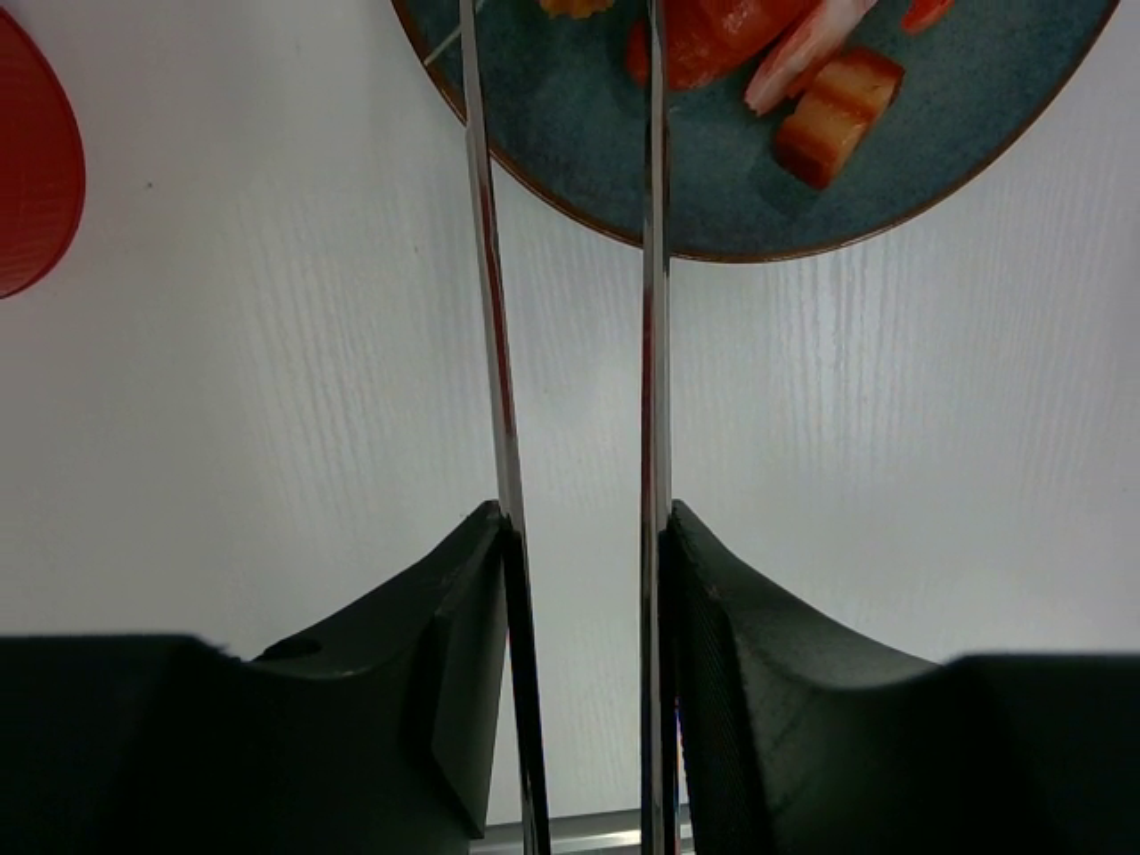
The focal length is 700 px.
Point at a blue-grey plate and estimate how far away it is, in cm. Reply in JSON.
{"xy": [991, 66], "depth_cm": 20.2}
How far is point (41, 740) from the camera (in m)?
0.03
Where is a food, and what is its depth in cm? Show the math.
Location: (857, 84)
Edges: (807, 91), (864, 133)
Apparent size = sqrt((864 - 807)^2 + (133 - 91)^2) = 71 px
Actual size ≈ 2.0 cm
Distance = focal length * actual size / apparent size = 700 * 2.0 / 71 = 19.7 cm
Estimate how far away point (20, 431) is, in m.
0.25
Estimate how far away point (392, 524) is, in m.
0.27
